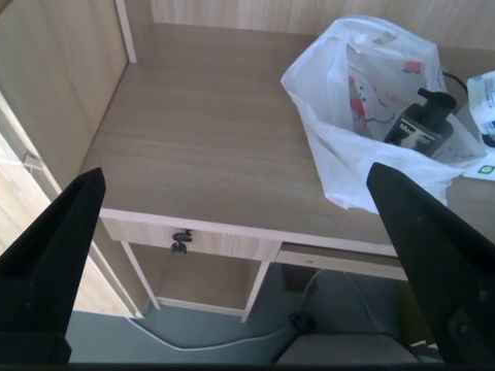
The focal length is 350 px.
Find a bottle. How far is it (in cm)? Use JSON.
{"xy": [422, 130], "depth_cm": 43.3}
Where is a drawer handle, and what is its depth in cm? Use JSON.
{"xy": [180, 237], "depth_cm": 50.1}
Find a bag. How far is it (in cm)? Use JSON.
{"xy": [353, 80], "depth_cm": 57.9}
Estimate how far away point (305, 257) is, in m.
0.547
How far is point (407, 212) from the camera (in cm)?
10.5
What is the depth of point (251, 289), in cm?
80.8
